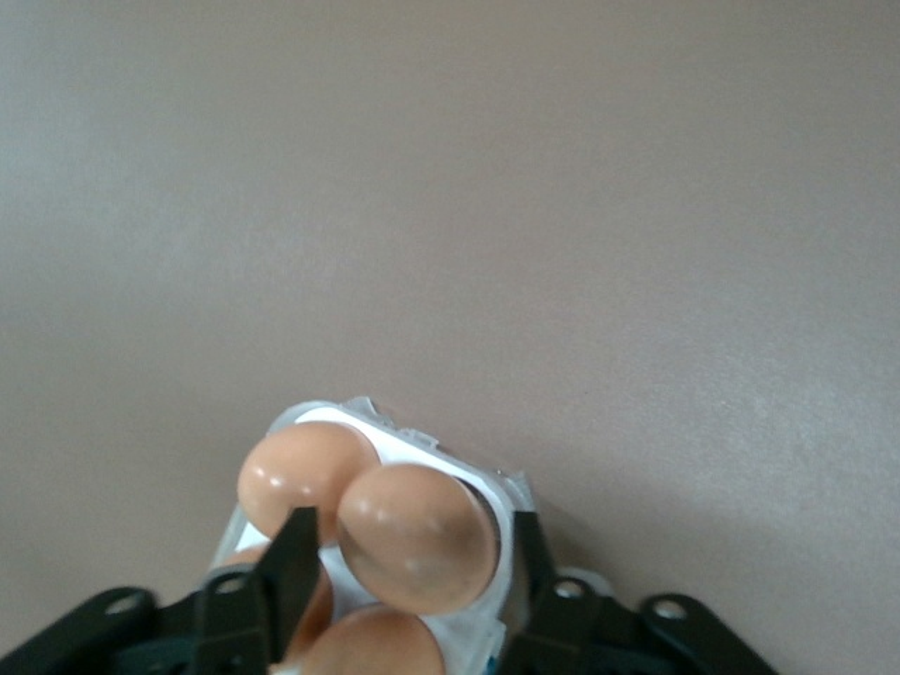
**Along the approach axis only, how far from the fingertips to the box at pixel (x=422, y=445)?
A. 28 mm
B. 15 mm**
A.

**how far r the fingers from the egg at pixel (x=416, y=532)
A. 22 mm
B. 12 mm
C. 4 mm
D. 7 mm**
A.

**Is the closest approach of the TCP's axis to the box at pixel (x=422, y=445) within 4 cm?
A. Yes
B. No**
A.

